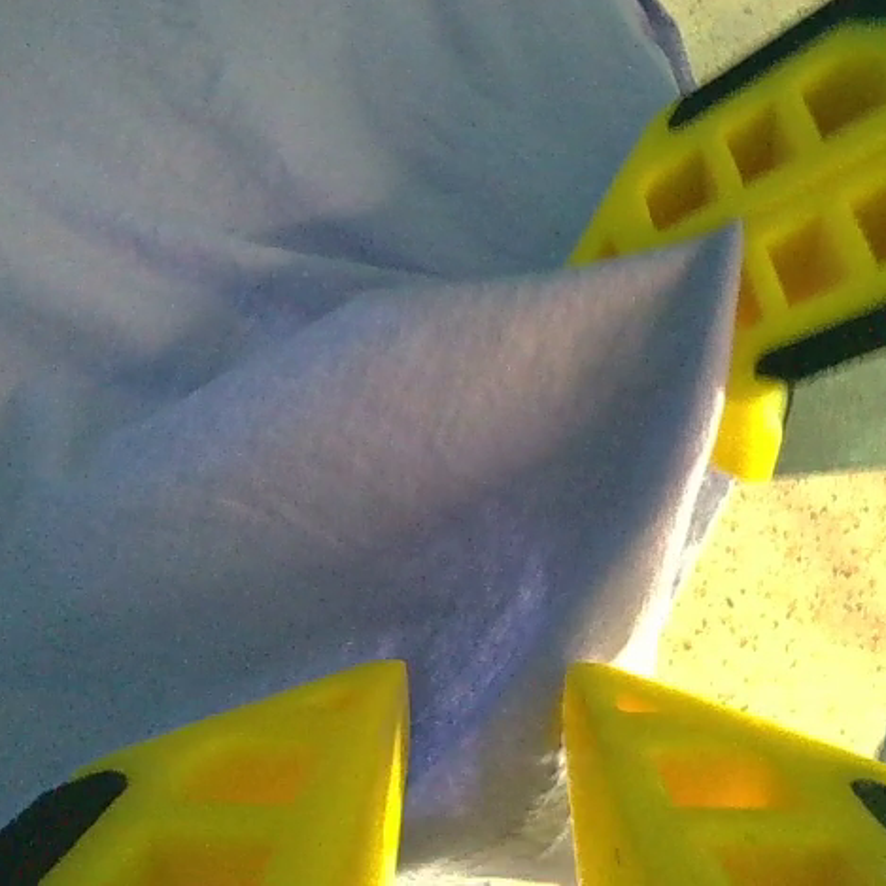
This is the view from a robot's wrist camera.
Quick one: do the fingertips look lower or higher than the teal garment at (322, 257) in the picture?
The fingertips are lower in the picture.

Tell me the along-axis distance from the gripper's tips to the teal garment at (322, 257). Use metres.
I'd say 0.122 metres.

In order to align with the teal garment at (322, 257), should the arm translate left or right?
Hmm, left.

